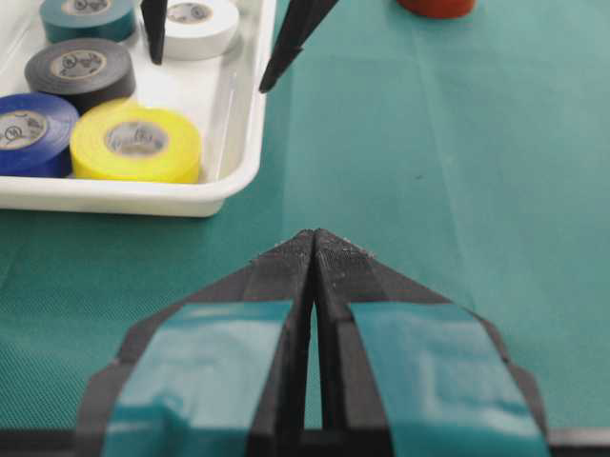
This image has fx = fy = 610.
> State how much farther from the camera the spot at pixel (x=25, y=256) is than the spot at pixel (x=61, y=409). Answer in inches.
2.3
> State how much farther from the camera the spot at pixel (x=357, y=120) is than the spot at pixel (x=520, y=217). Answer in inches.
2.3
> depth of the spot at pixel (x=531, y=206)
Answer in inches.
14.0
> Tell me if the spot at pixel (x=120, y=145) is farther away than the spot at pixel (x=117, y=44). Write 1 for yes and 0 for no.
0
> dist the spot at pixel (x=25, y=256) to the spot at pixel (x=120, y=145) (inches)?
3.1
